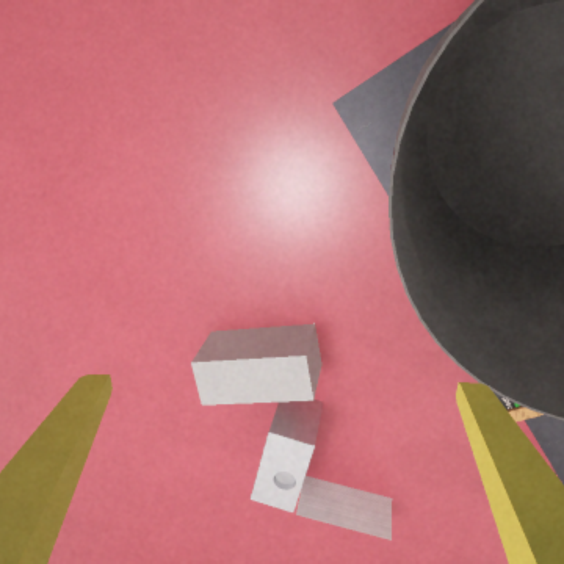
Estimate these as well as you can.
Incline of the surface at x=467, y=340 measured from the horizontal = 89 degrees
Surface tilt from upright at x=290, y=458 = 90 degrees
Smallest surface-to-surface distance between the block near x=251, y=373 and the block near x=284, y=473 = 24 millimeters
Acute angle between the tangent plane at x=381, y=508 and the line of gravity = 0 degrees
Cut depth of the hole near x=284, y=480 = 7 millimeters
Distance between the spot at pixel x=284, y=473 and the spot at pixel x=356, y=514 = 92 millimeters
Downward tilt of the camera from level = 65 degrees
